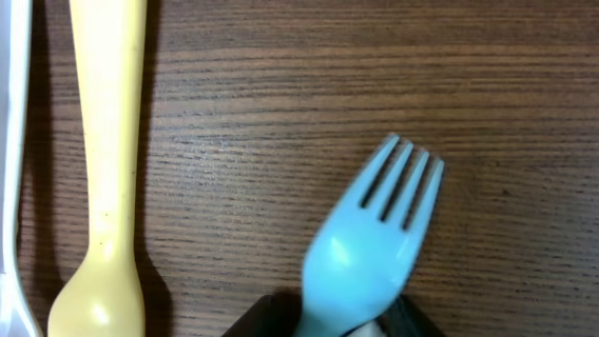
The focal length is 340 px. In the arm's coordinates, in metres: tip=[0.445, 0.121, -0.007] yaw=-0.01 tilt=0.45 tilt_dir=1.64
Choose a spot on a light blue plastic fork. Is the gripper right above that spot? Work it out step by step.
Light blue plastic fork: at (370, 237)
Where the gripper would land: (334, 311)
Gap right in the picture: about 0.009 m
Gap up in the picture: about 0.021 m
Picture right, in the arm's axes = (cos(yaw), sin(yaw)) = (cos(-0.01), sin(-0.01)) = (1.000, -0.010)
Picture up, in the arm's axes = (-sin(yaw), cos(yaw)) = (0.010, 1.000)
Move = gap right * picture right + gap up * picture up = 0.009 * (1.000, -0.010) + 0.021 * (0.010, 1.000) = (0.009, 0.021) m
Target = tip + move = (0.445, 0.121) + (0.009, 0.021) = (0.454, 0.142) m
Length of the move = sqrt(0.009^2 + 0.021^2) = 0.023 m
Lined up (within 0.02 m)? 0.023 >= 0.02, so no
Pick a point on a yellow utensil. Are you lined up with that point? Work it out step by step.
Yellow utensil: at (107, 158)
Where the gripper would land: (334, 311)
Gap right in the picture: about -0.065 m
Gap up in the picture: about 0.042 m
Picture right, in the arm's axes = (cos(yaw), sin(yaw)) = (cos(-0.01), sin(-0.01)) = (1.000, -0.010)
Picture up, in the arm's axes = (-sin(yaw), cos(yaw)) = (0.010, 1.000)
Move = gap right * picture right + gap up * picture up = -0.065 * (1.000, -0.010) + 0.042 * (0.010, 1.000) = (-0.065, 0.043) m
Target = tip + move = (0.445, 0.121) + (-0.065, 0.043) = (0.380, 0.164) m
Length of the move = sqrt((-0.065)^2 + 0.043^2) = 0.078 m
Lined up (within 0.02 m)? 0.078 >= 0.02, so no
